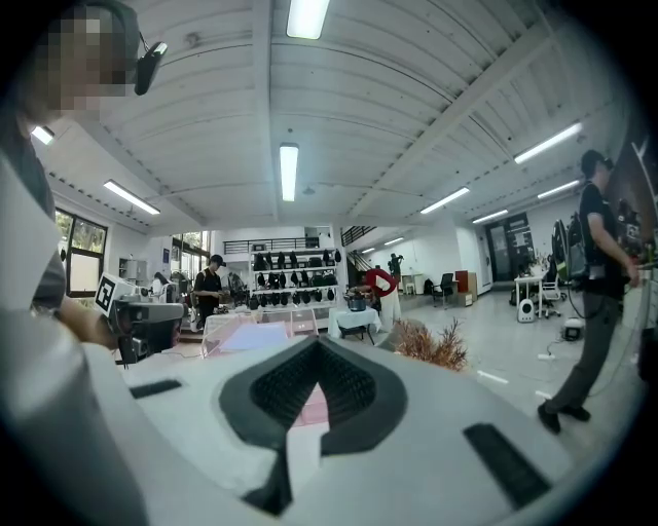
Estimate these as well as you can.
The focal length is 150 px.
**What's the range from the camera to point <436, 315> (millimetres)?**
I'd estimate 3280 mm.

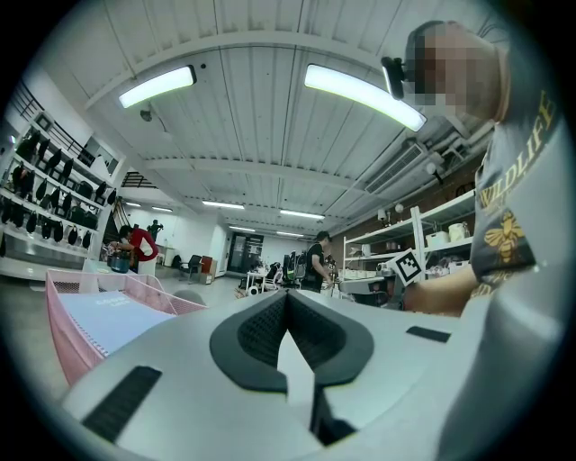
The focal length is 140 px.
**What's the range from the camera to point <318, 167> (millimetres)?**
I'd estimate 2360 mm.

